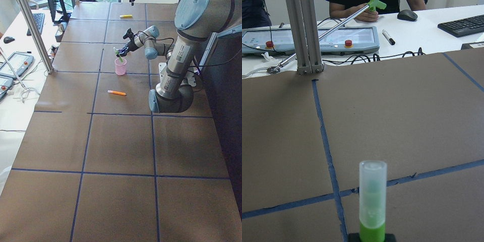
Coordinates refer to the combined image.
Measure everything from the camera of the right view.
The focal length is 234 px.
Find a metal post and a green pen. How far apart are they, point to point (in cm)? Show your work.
Metal post: at (303, 35), depth ~ 55.7 cm
Green pen: at (373, 202), depth ~ 15.6 cm
Offset in the image plane ~ 29.3 cm
Depth offset = 55.7 - 15.6 = 40.1 cm
Total distance = sqrt(offset in the image plane**2 + depth offset**2) = sqrt(29.3**2 + 40.1**2) = 49.7 cm
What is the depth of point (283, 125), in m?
0.49
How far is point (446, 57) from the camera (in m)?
0.70
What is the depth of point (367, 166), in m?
0.16
